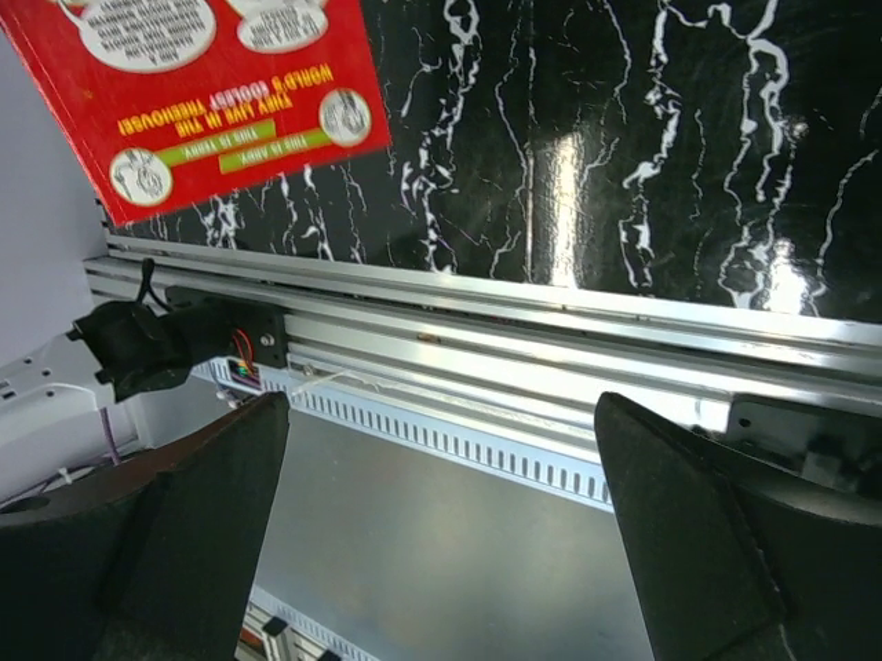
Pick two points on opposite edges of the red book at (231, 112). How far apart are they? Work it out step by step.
Real span: about 13.1 cm
Edges: (53, 112), (383, 112)
Apparent span = 383 - 53 = 330 px
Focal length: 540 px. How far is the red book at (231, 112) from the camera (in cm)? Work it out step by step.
Depth = focal length * real span / apparent span = 540 * 13.1 / 330 = 21.4 cm
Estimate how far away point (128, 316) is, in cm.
49.5
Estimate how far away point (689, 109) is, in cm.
29.9
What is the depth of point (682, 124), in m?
0.304
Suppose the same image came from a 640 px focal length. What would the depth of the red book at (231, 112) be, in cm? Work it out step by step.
Depth = focal length * real span / apparent span = 640 * 13.1 / 330 = 25.4 cm
